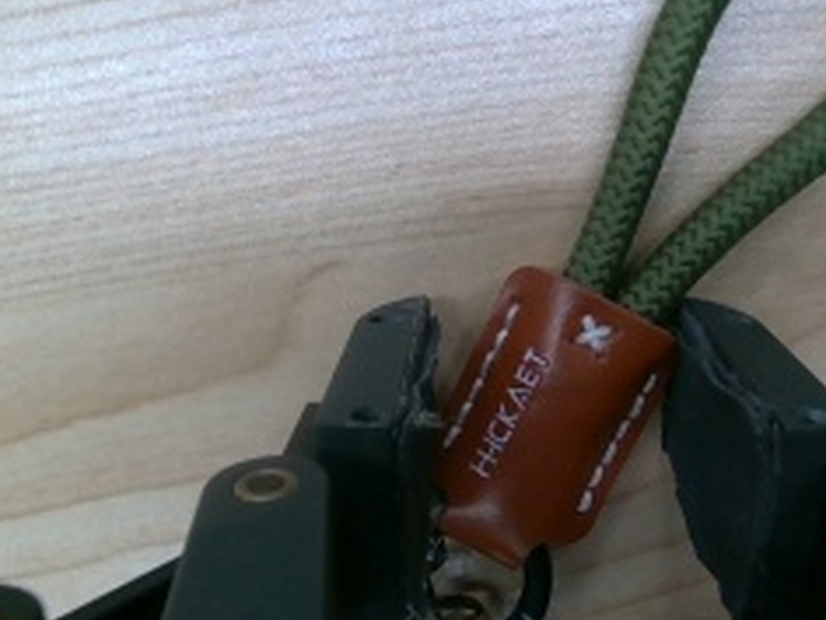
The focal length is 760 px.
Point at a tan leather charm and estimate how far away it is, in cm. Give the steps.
Position in the image: (551, 404)
Endpoints: (480, 547), (604, 300)
Apparent size = sqrt((604 - 480)^2 + (547 - 300)^2) = 276 px
Actual size ≈ 3.2 cm
Depth = focal length * actual size / apparent size = 760 * 3.2 / 276 = 8.8 cm
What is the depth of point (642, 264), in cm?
10.3
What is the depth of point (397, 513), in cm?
7.2
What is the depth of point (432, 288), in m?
0.108
